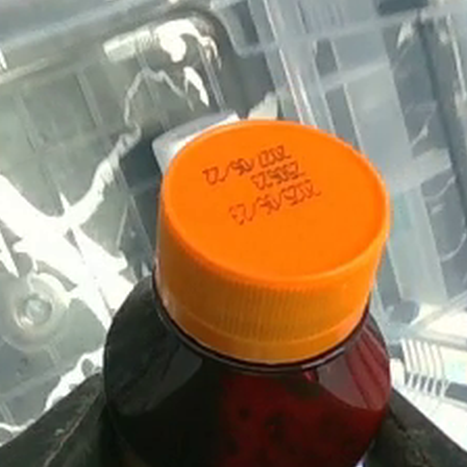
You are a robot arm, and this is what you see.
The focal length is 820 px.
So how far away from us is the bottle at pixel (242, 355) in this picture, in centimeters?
Approximately 10.6 centimeters
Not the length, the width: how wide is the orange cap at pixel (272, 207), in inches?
Approximately 1.1 inches
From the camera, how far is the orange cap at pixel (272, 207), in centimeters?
Approximately 10.1 centimeters
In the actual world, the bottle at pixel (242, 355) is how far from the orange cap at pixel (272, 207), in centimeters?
Approximately 2.0 centimeters
